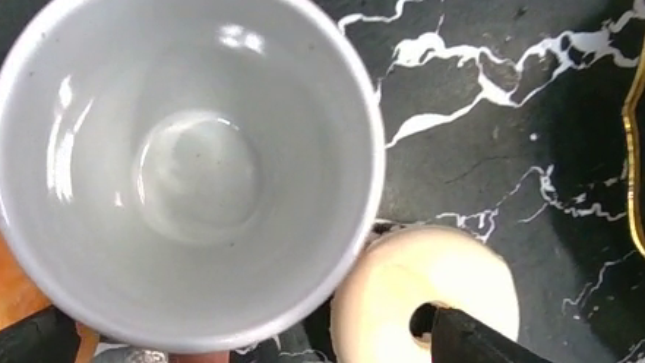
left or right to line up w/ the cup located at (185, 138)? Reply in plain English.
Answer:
To bring the tool in line with the cup located at (185, 138), nudge it left.
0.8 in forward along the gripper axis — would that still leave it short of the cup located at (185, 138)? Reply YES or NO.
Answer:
YES
